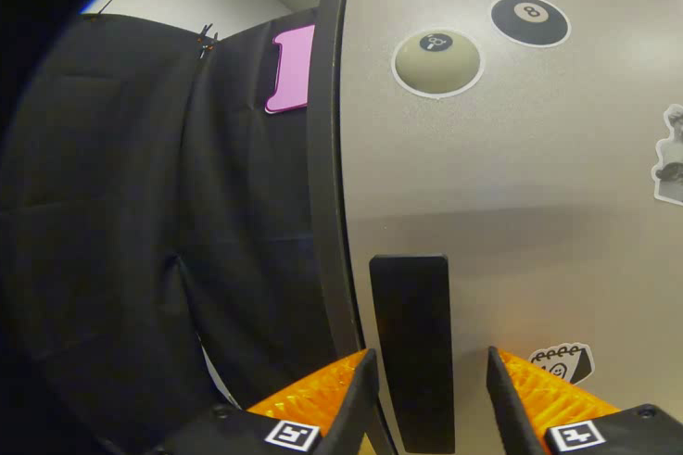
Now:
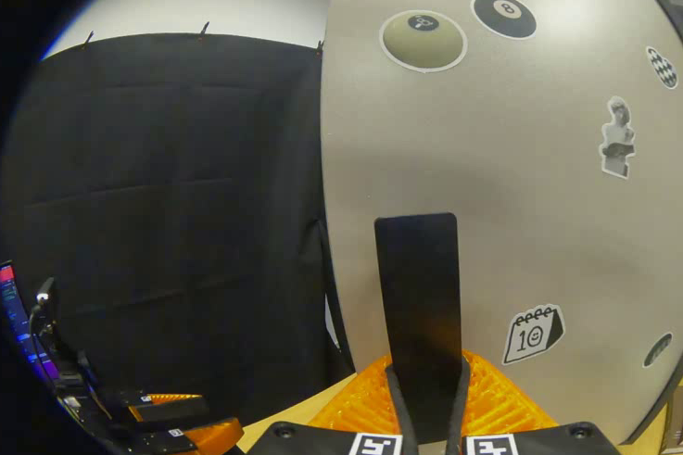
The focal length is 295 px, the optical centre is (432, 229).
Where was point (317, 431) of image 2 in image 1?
on the gripper
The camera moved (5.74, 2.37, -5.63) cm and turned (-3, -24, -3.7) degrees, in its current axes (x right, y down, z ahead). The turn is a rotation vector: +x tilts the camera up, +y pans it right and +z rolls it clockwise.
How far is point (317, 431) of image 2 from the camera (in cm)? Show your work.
In image 1: it moves with the camera, so can't triangulate
Estimated depth ≈ 6.1 cm
